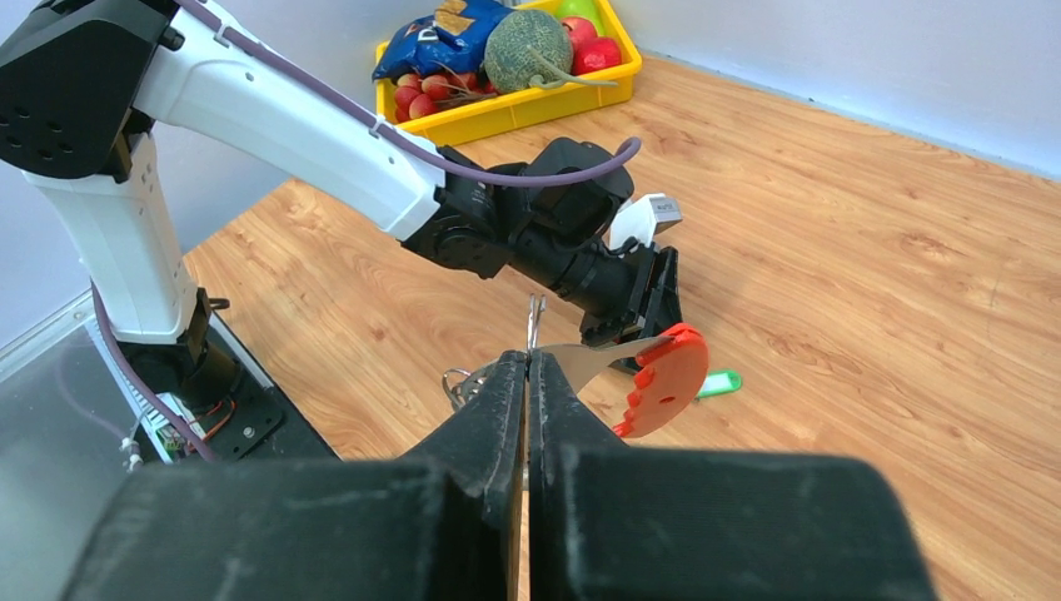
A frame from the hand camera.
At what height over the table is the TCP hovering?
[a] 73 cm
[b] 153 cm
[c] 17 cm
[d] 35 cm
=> [d] 35 cm
